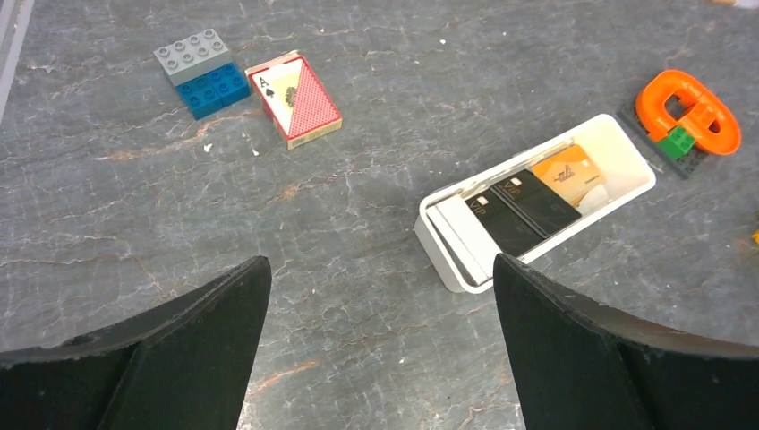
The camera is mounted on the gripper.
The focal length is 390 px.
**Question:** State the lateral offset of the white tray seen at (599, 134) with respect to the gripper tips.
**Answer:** About 25.8 centimetres right, I think.

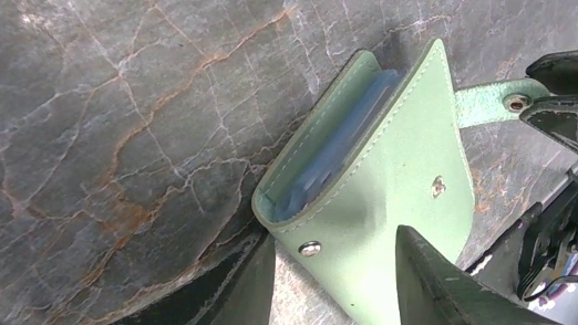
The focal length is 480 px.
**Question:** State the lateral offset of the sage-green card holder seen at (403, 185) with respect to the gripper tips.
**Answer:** About 2.4 centimetres right, I think.

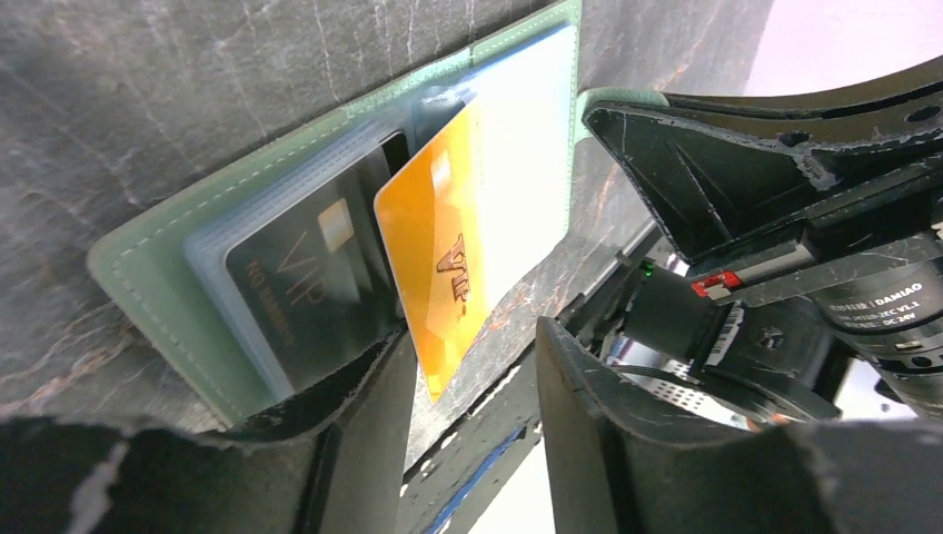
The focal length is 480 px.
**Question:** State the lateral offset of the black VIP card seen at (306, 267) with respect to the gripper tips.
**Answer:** About 3.7 centimetres left, I think.

